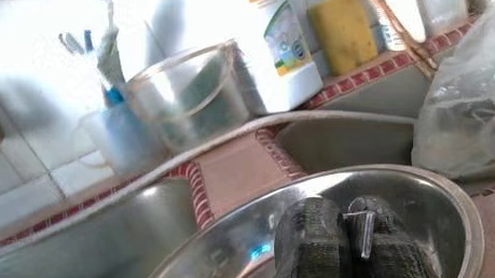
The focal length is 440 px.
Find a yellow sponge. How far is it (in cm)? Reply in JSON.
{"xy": [341, 21], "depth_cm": 55.0}
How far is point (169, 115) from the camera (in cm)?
44.7
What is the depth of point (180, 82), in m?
0.439
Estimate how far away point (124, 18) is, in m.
0.511
